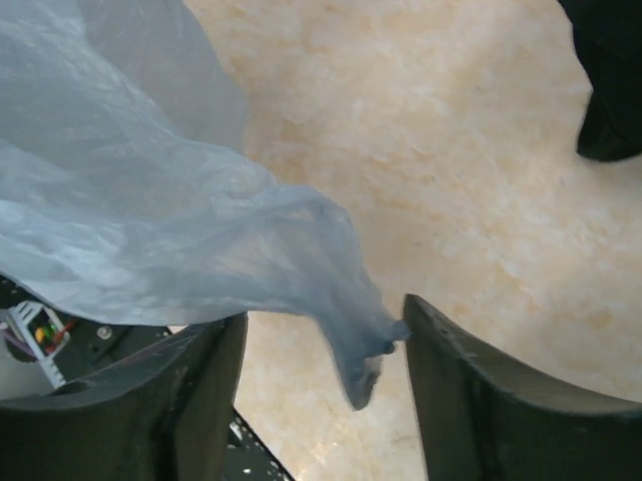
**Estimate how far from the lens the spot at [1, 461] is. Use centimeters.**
That's 4.4 cm.

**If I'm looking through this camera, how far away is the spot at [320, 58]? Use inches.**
Estimated at 19.9 in.

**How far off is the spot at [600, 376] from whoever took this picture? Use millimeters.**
It's about 336 mm away.

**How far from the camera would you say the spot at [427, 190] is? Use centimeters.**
About 42.2 cm from the camera.

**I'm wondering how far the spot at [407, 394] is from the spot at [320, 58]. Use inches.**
About 14.9 in.

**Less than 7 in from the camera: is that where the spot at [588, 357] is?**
No.

